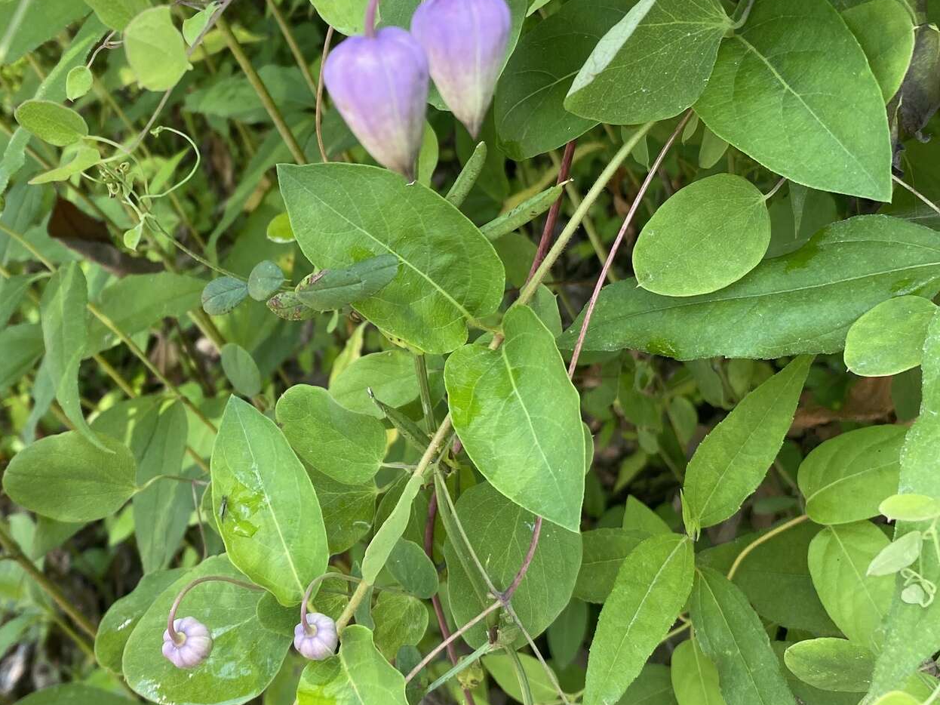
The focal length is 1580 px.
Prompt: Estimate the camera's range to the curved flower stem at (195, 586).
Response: ~0.261 metres

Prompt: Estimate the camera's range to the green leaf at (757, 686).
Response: ~0.273 metres

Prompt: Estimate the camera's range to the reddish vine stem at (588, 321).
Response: ~0.261 metres

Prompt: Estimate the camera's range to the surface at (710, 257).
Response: ~0.246 metres

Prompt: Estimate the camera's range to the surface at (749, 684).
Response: ~0.274 metres

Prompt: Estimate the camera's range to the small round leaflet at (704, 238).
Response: ~0.248 metres

